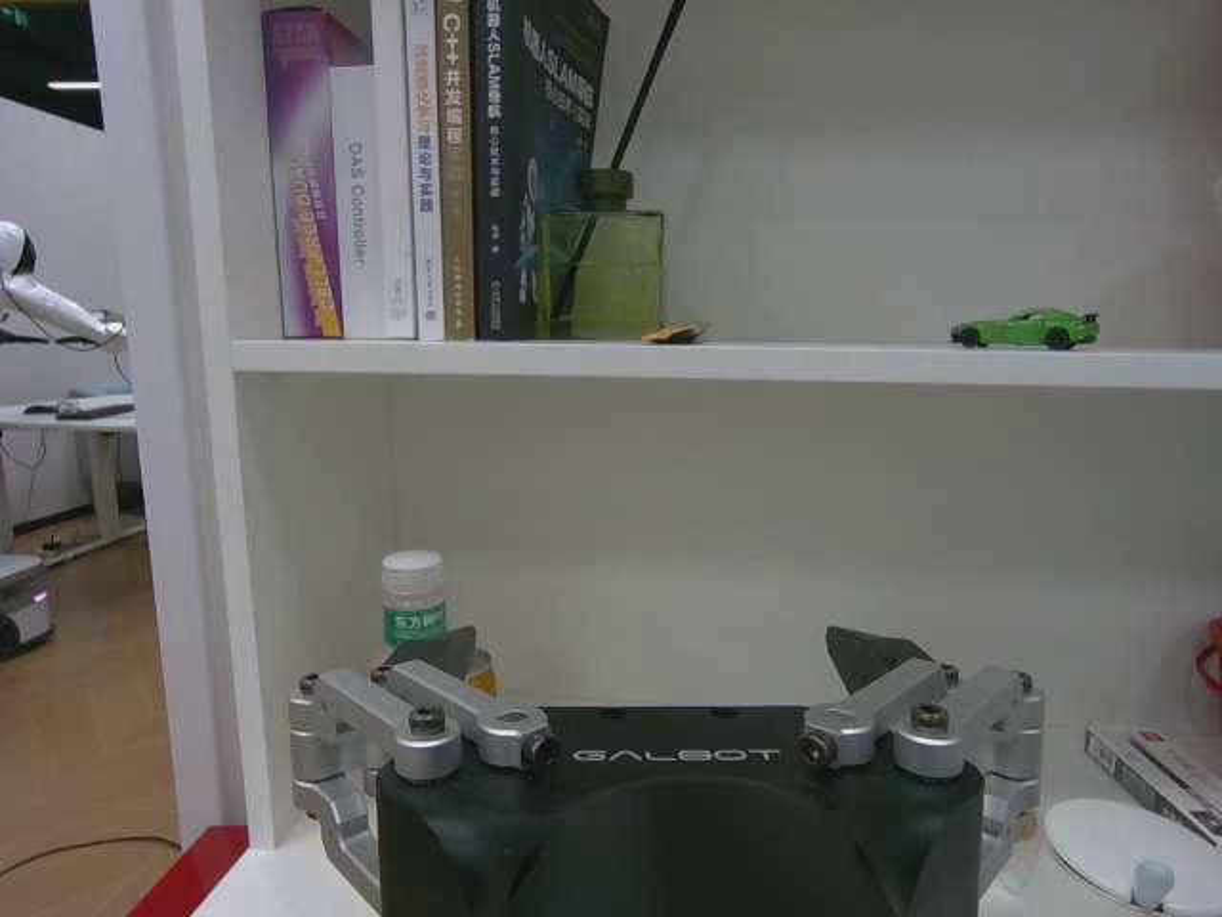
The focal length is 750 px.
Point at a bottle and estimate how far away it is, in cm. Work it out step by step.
Location: (413, 574)
Endpoints: (384, 600), (444, 598)
Apparent span = sqrt((444 - 384)^2 + (600 - 598)^2) = 60 px
True span ≈ 3.8 cm
Distance = focal length * true span / apparent span = 750 * 3.8 / 60 = 47.5 cm
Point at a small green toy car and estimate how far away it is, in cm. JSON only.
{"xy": [1054, 329], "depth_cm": 44.7}
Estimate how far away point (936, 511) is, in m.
0.659
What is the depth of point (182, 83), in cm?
41.8
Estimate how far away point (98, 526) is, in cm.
382.3
